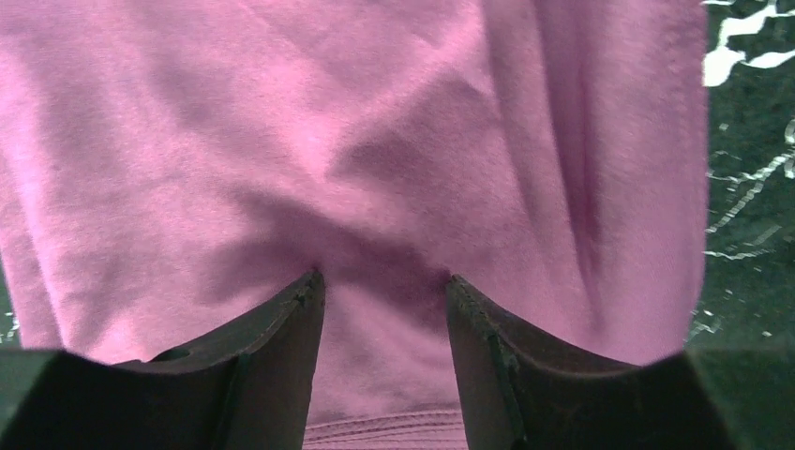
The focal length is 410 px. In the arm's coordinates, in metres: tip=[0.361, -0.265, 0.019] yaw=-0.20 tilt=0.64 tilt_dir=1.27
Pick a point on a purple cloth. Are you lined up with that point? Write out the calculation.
Purple cloth: at (396, 142)
Going straight down, the gripper lands at: (383, 277)
Gap right in the image ≈ 0.004 m
Gap up in the image ≈ 0.049 m
Image right, in the arm's axes = (cos(yaw), sin(yaw)) = (cos(-0.20), sin(-0.20)) = (0.980, -0.199)
Image up, in the arm's axes = (-sin(yaw), cos(yaw)) = (0.199, 0.980)
Move = gap right * image right + gap up * image up = 0.004 * (0.980, -0.199) + 0.049 * (0.199, 0.980) = (0.014, 0.047) m
New position = tip + move = (0.361, -0.265) + (0.014, 0.047) = (0.375, -0.218) m
Distance to move = sqrt(0.014^2 + 0.047^2) = 0.049 m
Lined up (within 0.02 m)? 0.049 >= 0.02, so no
